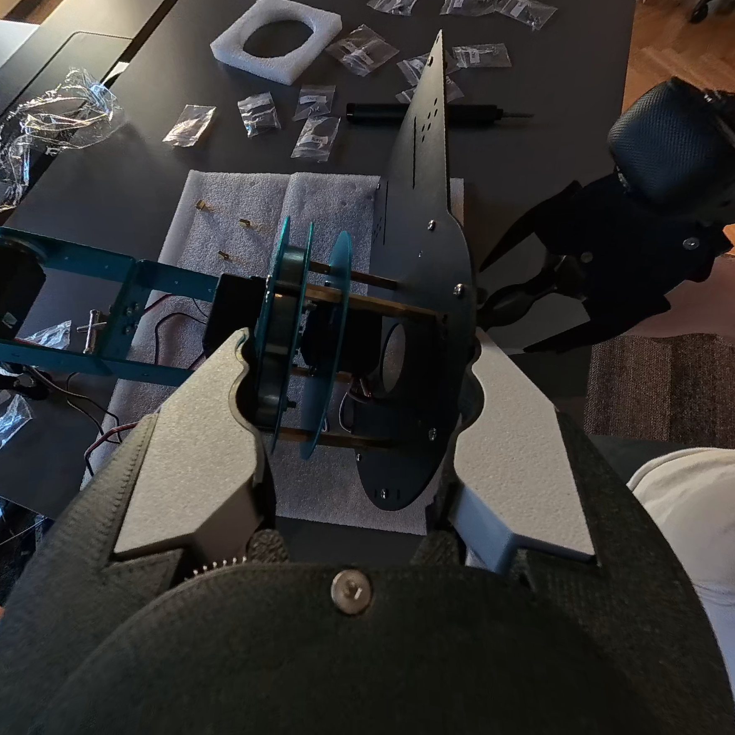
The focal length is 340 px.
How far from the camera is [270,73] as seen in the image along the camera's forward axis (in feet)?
1.232

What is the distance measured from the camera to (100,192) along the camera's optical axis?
346 millimetres

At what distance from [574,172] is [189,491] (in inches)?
15.83

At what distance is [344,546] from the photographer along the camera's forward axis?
234 millimetres

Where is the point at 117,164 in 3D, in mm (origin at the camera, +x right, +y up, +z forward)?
(-274, 224, 356)

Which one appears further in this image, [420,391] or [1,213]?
[1,213]

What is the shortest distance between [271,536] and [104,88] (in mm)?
569

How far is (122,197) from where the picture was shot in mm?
341

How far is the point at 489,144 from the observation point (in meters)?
0.334

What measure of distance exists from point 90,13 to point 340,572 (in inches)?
30.20

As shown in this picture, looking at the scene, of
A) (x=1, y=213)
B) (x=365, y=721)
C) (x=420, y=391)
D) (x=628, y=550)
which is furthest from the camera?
(x=1, y=213)

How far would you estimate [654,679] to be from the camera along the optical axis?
47 millimetres

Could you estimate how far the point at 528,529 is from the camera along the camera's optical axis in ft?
0.208

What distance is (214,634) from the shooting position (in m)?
0.047

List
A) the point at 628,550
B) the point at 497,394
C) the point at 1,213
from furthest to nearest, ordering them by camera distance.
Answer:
the point at 1,213 > the point at 497,394 > the point at 628,550

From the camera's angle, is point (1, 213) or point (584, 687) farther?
point (1, 213)

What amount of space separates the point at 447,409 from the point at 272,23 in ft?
1.847

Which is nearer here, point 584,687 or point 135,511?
point 584,687

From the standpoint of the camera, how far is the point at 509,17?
388 millimetres

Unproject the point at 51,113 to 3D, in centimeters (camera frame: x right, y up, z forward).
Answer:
(-37.7, 30.4, 38.4)

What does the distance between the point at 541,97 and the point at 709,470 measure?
15.50 inches

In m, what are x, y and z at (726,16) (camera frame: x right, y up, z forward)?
(1.982, 1.945, 1.823)

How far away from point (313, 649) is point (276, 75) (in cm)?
50.7
